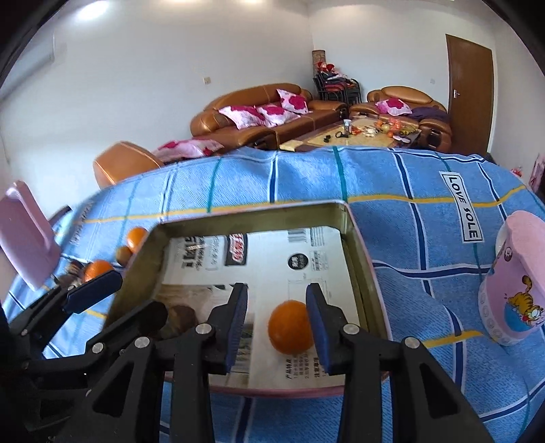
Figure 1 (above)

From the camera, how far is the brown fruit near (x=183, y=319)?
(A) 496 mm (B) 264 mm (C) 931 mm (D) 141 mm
D
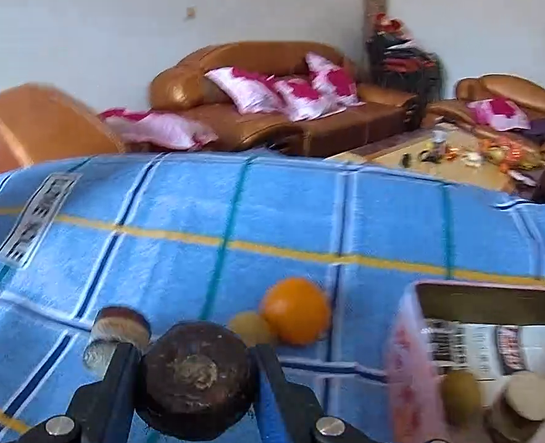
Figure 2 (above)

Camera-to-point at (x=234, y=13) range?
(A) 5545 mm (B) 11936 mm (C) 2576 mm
C
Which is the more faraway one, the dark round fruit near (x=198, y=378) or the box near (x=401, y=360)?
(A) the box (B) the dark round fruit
A
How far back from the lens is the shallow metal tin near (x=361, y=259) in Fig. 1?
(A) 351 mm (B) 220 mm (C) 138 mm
C
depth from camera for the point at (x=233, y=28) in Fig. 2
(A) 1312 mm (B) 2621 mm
B
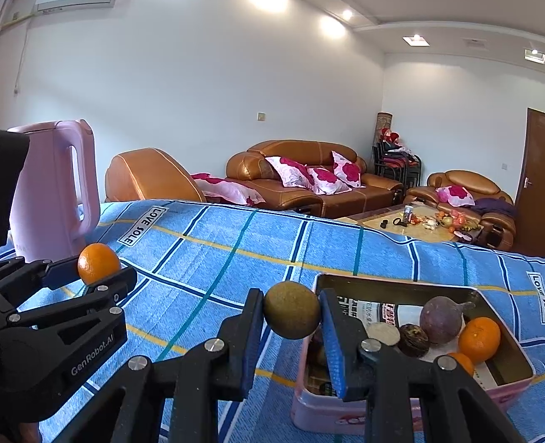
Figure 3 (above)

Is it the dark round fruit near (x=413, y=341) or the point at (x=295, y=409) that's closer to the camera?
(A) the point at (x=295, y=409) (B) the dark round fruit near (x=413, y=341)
A
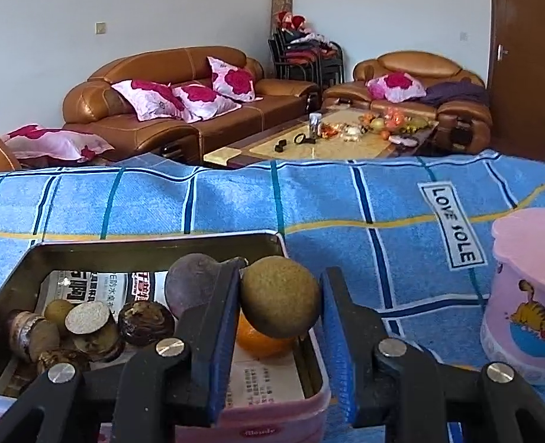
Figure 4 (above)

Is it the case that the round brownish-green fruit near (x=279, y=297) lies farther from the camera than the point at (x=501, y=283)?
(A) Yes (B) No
B
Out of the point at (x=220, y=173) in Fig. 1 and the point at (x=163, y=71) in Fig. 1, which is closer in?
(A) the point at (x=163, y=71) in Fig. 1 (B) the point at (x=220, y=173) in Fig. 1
B
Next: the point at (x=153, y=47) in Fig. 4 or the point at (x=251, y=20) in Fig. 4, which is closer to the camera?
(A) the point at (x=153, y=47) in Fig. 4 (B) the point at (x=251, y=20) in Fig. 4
A
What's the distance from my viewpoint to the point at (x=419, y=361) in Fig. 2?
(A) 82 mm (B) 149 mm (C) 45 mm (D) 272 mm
B
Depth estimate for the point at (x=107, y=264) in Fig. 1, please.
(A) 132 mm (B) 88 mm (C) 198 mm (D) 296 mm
C
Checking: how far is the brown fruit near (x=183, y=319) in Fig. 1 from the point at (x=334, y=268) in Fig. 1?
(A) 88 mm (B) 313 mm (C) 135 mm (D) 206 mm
C
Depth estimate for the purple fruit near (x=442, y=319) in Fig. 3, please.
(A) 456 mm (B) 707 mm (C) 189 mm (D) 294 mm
C
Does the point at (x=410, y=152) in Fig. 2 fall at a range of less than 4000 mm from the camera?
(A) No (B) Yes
B
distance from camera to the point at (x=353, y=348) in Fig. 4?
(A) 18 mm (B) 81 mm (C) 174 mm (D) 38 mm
B
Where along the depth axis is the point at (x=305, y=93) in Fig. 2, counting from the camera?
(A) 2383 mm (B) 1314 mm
A
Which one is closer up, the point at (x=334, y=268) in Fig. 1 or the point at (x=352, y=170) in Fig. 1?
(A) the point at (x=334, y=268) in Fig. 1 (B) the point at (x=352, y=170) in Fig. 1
A
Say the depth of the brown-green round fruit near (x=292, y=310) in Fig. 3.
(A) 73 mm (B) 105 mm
B
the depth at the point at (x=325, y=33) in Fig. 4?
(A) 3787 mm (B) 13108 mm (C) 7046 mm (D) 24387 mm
A
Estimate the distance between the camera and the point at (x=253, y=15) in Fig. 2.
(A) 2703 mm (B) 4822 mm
A
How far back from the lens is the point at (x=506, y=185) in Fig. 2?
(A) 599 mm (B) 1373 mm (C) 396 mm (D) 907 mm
B
